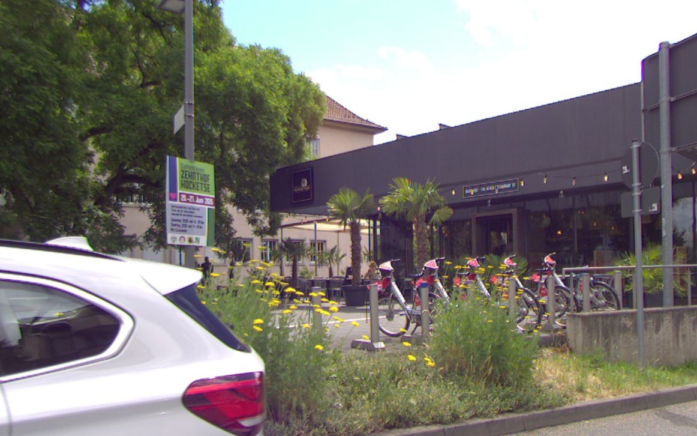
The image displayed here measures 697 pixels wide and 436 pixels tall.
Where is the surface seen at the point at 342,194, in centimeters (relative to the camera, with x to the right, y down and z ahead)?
(-19, -61, 1661)

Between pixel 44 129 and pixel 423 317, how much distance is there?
912 cm

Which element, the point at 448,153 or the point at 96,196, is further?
the point at 96,196

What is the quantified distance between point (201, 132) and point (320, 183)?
4687 millimetres

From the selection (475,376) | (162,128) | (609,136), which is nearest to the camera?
(475,376)

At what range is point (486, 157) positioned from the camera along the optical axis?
14435 millimetres

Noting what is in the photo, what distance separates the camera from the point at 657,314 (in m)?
9.35

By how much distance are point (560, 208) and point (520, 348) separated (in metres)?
16.5

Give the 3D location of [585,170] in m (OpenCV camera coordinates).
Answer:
(6.38, -1.20, 16.36)

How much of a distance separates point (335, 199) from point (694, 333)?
30.5 ft

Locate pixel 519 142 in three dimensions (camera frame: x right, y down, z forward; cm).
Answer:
(390, -164, 1385)

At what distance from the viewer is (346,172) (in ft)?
58.8

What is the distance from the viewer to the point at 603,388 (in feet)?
22.0

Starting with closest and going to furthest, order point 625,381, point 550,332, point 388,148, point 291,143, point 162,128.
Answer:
point 625,381 < point 550,332 < point 162,128 < point 388,148 < point 291,143

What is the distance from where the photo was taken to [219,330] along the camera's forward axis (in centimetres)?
238

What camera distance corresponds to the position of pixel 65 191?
17.0 metres

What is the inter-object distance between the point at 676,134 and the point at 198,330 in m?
10.3

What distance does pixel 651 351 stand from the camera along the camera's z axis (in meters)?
9.22

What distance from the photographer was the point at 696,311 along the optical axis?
988 cm

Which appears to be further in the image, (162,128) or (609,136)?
(162,128)

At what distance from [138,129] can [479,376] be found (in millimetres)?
12305

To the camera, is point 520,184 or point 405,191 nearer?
point 405,191

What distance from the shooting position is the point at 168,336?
2.67m
